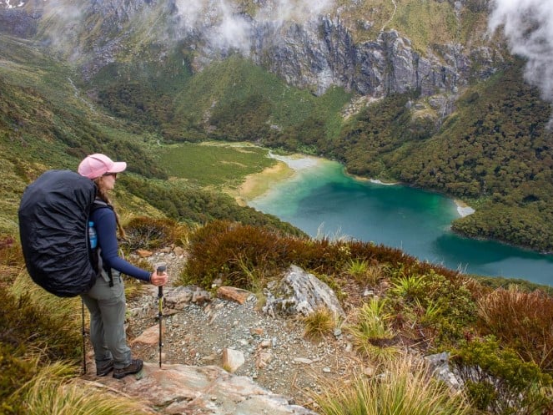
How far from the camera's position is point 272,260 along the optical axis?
6.68m

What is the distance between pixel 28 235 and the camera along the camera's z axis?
2850 mm

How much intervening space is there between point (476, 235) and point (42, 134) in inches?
3319

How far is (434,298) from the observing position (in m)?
5.72

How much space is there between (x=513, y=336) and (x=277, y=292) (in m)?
3.28

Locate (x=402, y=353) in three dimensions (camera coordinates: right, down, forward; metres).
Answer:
(1.59, 1.84, 4.45)

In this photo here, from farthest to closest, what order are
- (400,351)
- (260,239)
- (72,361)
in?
(260,239)
(400,351)
(72,361)

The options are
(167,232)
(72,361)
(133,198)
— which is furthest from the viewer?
(133,198)

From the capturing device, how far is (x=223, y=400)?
3.43m

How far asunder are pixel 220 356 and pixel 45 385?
2.34 metres

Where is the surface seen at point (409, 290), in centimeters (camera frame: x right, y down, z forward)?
(219, 136, 582)

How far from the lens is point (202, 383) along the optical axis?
373 cm

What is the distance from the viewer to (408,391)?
3188 mm

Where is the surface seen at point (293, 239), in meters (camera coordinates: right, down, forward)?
(0.36, 0.69, 7.68)

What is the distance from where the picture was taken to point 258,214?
61.1 meters

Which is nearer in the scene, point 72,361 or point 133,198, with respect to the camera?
point 72,361

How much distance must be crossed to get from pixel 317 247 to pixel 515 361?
13.3 feet

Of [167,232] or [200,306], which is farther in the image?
[167,232]

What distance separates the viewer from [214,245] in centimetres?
693

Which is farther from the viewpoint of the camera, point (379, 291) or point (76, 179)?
point (379, 291)

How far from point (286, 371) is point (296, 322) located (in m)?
0.96

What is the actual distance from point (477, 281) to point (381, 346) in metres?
3.48

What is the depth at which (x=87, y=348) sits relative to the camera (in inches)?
176
